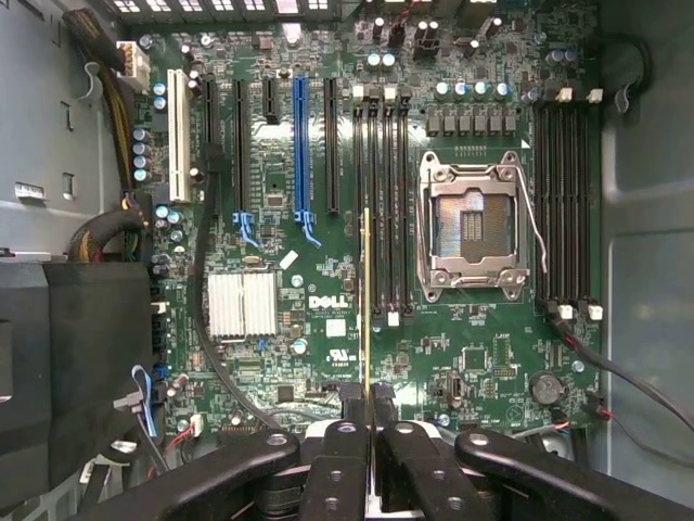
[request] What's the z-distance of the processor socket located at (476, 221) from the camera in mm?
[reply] 294 mm
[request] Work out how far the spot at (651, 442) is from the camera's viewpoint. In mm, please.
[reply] 260 mm
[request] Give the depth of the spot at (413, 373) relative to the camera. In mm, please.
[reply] 299 mm
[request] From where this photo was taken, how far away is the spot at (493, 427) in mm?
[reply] 301 mm
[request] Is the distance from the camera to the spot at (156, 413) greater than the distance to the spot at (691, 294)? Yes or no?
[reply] Yes
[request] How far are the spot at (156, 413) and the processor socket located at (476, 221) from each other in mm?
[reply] 253 mm
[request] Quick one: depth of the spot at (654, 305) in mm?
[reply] 253 mm
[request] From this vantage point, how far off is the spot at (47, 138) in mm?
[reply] 218 mm
